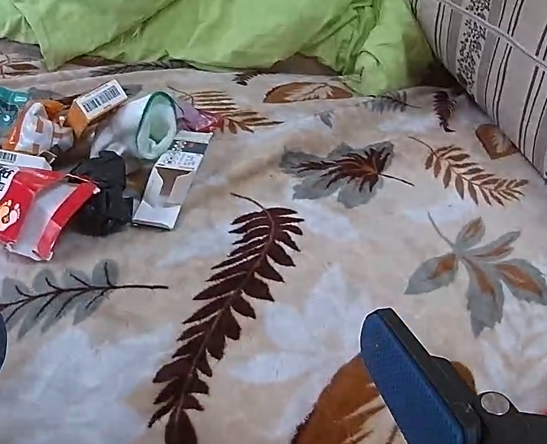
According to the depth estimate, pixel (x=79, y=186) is 11.2 inches from the camera.
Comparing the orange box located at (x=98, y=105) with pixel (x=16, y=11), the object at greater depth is pixel (x=16, y=11).
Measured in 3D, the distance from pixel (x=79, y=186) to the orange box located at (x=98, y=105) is 3.5 inches.
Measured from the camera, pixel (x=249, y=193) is 15.5 inches away.
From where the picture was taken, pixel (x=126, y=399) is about 8.1 inches away.
